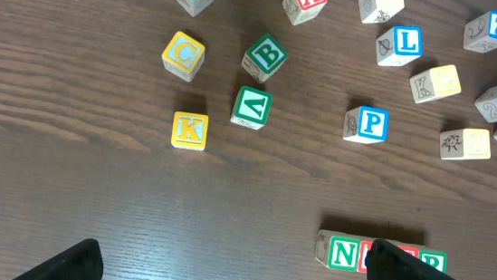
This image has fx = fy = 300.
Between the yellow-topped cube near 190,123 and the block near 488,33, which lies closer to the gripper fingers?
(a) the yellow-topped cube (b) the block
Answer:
a
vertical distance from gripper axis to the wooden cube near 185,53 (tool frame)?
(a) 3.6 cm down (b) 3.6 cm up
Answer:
b
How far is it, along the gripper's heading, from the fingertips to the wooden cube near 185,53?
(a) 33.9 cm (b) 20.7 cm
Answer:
b
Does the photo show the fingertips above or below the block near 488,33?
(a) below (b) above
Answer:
a
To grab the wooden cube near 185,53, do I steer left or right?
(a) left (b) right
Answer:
a
